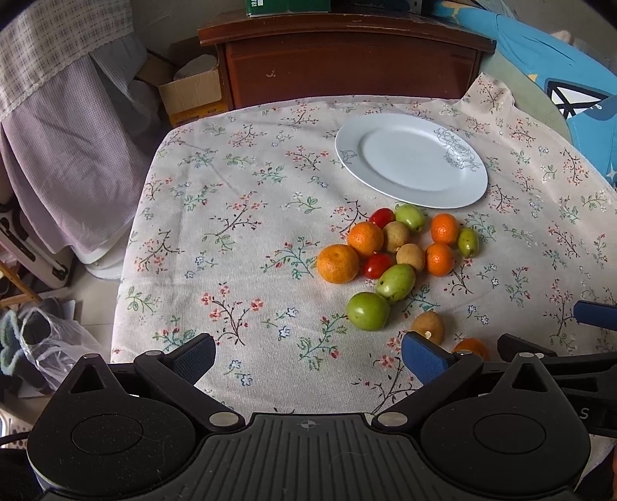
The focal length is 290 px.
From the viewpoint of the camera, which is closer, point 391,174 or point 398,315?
point 398,315

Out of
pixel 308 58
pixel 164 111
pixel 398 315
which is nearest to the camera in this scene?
pixel 398 315

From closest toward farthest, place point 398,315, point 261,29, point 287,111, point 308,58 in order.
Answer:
point 398,315 → point 261,29 → point 308,58 → point 287,111

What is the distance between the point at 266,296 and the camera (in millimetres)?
238

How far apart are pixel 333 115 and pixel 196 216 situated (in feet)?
0.838

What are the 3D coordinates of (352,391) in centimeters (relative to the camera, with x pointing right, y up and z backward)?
(3.0, -8.9, -19.0)

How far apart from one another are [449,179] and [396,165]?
69 millimetres

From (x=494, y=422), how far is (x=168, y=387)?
0.089m

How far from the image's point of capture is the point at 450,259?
0.229m

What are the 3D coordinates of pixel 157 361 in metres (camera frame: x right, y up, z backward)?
(-0.054, -0.034, -0.088)

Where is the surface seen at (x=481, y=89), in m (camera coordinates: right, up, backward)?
(0.298, 0.306, -0.362)

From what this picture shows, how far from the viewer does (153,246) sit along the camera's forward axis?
26.5cm

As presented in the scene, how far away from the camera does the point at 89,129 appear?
0.364 meters

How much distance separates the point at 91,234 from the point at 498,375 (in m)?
0.663

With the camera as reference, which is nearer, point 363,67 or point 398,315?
point 398,315

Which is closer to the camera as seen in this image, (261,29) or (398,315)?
(398,315)

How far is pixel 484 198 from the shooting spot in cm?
30.3

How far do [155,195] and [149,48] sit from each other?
23.91 inches

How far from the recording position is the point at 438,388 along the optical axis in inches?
2.82

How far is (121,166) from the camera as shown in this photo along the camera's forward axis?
449 mm

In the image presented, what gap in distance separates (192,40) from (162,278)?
2.354ft

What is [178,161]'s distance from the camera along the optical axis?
34.9 cm

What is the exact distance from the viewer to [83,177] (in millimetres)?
413
